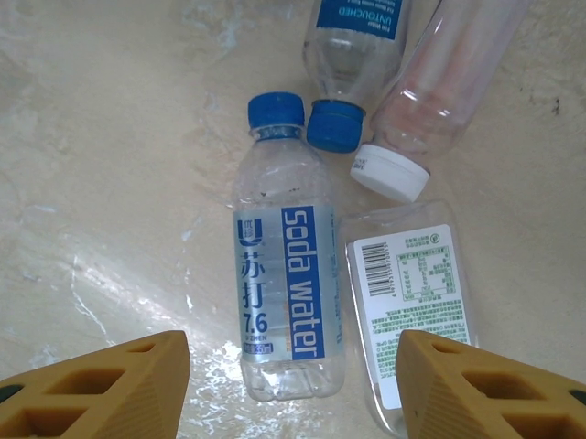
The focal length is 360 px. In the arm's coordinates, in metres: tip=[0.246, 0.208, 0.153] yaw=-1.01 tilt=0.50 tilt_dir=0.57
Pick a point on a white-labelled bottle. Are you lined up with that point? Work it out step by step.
White-labelled bottle: pixel (412, 311)
Where the gripper would land: (296, 292)
Error right in the picture ≈ 0.063 m
Error up in the picture ≈ -0.013 m
Picture right, in the arm's axes = (cos(yaw), sin(yaw)) = (cos(-1.01), sin(-1.01)) = (0.532, -0.847)
Picture up, in the arm's axes = (-sin(yaw), cos(yaw)) = (0.847, 0.532)
Move = error right × picture right + error up × picture up = 0.063 × (0.532, -0.847) + (-0.013) × (0.847, 0.532) = (0.023, -0.060) m
New position = tip + move = (0.246, 0.208) + (0.023, -0.060) = (0.269, 0.148) m
Length of the move = √(0.023² + (-0.060)²) = 0.064 m
Lined up (within 0.02 m)? 0.064 ≥ 0.02, so no
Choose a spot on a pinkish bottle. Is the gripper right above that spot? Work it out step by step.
Pinkish bottle: pixel (439, 82)
Where the gripper would land: (296, 292)
Error right in the picture ≈ 0.070 m
Error up in the picture ≈ 0.102 m
Picture right, in the arm's axes = (cos(yaw), sin(yaw)) = (cos(-1.01), sin(-1.01)) = (0.532, -0.847)
Picture up, in the arm's axes = (-sin(yaw), cos(yaw)) = (0.847, 0.532)
Move = error right × picture right + error up × picture up = 0.070 × (0.532, -0.847) + 0.102 × (0.847, 0.532) = (0.124, -0.005) m
New position = tip + move = (0.246, 0.208) + (0.124, -0.005) = (0.370, 0.203) m
Length of the move = √(0.124² + (-0.005)²) = 0.124 m
Lined up (within 0.02 m)? 0.124 ≥ 0.02, so no
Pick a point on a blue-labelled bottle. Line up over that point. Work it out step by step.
Blue-labelled bottle: pixel (352, 46)
Where the gripper would land: (296, 292)
Error right in the picture ≈ 0.029 m
Error up in the picture ≈ 0.123 m
Picture right, in the arm's axes = (cos(yaw), sin(yaw)) = (cos(-1.01), sin(-1.01)) = (0.532, -0.847)
Picture up, in the arm's axes = (-sin(yaw), cos(yaw)) = (0.847, 0.532)
Move = error right × picture right + error up × picture up = 0.029 × (0.532, -0.847) + 0.123 × (0.847, 0.532) = (0.120, 0.041) m
New position = tip + move = (0.246, 0.208) + (0.120, 0.041) = (0.366, 0.249) m
Length of the move = √(0.120² + 0.041²) = 0.127 m
Lined up to begin with (within 0.02 m)? 0.127 ≥ 0.02, so no
